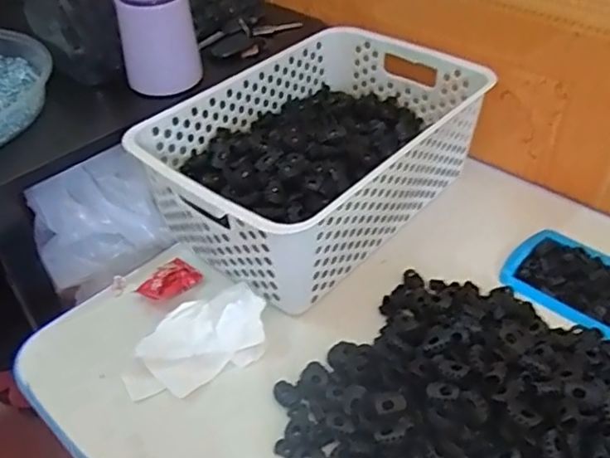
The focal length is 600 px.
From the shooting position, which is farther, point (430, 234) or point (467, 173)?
point (467, 173)

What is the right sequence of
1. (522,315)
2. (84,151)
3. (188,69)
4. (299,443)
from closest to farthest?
(299,443) < (522,315) < (84,151) < (188,69)

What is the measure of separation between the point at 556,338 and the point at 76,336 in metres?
0.386

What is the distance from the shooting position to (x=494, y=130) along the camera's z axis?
2.066 ft

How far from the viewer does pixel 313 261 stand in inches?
18.50

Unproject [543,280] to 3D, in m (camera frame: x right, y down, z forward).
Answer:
(0.209, 0.045, 0.530)

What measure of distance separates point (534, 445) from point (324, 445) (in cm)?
13.6

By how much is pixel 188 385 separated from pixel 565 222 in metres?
0.385

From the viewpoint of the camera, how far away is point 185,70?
623 millimetres

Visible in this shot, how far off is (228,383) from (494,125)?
0.379m

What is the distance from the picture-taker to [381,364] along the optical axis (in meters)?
0.435

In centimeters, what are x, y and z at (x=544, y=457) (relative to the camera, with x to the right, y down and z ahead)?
(14.4, 13.7, 36.2)

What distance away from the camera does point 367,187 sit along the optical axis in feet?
1.554

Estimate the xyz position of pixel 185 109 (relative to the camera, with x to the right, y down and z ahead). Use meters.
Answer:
(-0.112, -0.112, 0.563)

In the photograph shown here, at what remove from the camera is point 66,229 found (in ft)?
1.946

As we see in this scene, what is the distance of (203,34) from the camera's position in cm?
69.2

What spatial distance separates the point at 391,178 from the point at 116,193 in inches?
10.66

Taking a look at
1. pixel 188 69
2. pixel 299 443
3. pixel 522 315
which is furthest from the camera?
pixel 188 69

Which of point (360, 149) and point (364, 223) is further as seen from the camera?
point (360, 149)

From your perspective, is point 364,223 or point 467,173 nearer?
point 364,223

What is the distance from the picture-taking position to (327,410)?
0.424 metres

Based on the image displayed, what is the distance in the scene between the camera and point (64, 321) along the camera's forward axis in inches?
20.47

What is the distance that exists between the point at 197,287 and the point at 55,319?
0.124m
